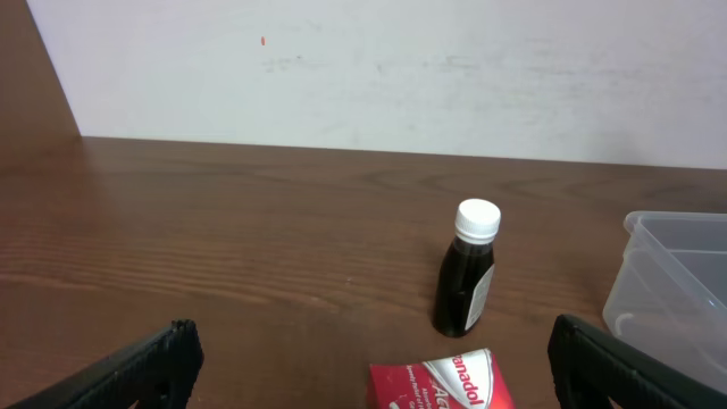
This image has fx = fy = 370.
(1) Give the position of the red packet in the camera frame (x right, y up, z forward), in cm.
Solution: [5.4, -11.0, 22.9]
(2) Where is the bottle located with respect to the camera? Answer as x, y, z in cm, with axes x right, y up, z forward.
Solution: [7.4, -4.4, 26.8]
